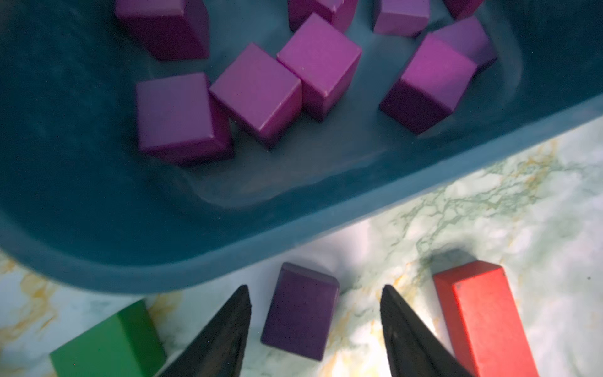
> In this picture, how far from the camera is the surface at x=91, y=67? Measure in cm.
9cm
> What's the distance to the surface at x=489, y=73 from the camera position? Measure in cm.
13cm
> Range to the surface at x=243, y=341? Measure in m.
0.09m
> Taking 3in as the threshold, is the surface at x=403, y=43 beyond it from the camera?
yes
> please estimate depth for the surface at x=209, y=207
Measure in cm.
11cm
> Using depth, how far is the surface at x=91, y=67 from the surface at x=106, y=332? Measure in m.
0.10m
